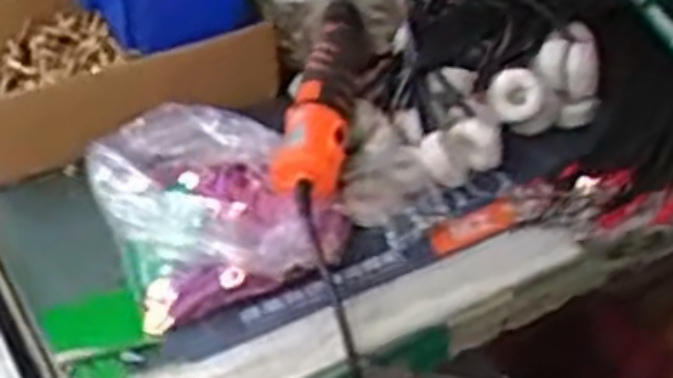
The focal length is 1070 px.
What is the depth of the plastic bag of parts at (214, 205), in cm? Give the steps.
Opposite edges: (165, 104), (241, 302)
Physical size ≈ 14.8 cm
Size in the image = √((241 - 165)² + (302 - 104)²) = 212 px
Distance from the camera = focal length · physical size / size in the image = 1070 · 14.8 / 212 = 74.7 cm
